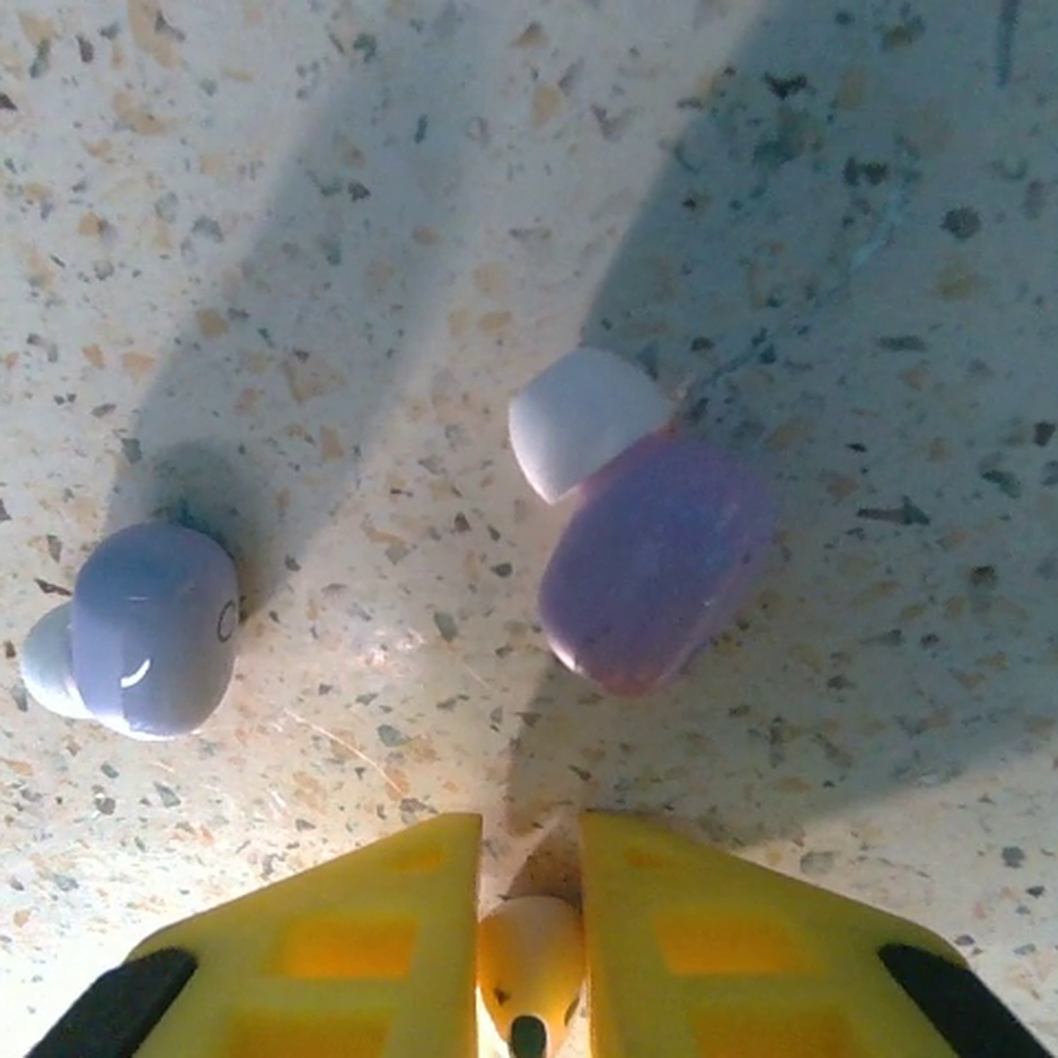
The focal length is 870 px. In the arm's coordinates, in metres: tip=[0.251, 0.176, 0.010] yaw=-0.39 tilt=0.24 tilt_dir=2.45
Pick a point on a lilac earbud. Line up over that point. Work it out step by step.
Lilac earbud: at (135, 655)
Spot straight below the gripper: (534, 849)
Gap right in the image ≈ -0.034 m
Gap up in the image ≈ 0.028 m
Image right, in the arm's axes = (cos(yaw), sin(yaw)) = (cos(-0.39), sin(-0.39)) = (0.925, -0.380)
Image up, in the arm's axes = (-sin(yaw), cos(yaw)) = (0.380, 0.925)
Move = gap right · image right + gap up · image up = -0.034 · (0.925, -0.380) + 0.028 · (0.380, 0.925) = (-0.021, 0.039) m
Goal = tip + move = (0.251, 0.176) + (-0.021, 0.039) = (0.230, 0.215) m
Length of the move = √((-0.021)² + 0.039²) = 0.044 m
Lined up to begin with (within 0.02 m)? 0.044 ≥ 0.02, so no
